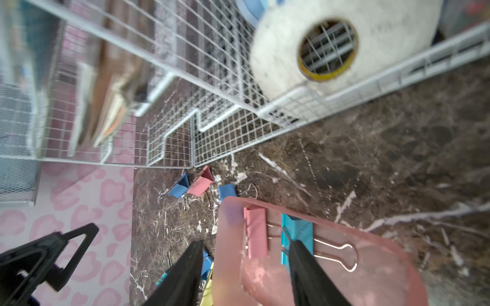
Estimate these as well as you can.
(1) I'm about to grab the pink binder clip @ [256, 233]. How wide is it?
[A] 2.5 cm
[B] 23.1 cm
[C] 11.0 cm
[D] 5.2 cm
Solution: A
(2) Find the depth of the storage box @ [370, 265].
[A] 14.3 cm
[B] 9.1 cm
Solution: A
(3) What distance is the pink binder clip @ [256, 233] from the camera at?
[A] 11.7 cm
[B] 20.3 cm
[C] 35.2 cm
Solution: B
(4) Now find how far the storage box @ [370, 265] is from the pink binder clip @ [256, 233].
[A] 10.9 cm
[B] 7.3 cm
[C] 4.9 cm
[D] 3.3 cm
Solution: A
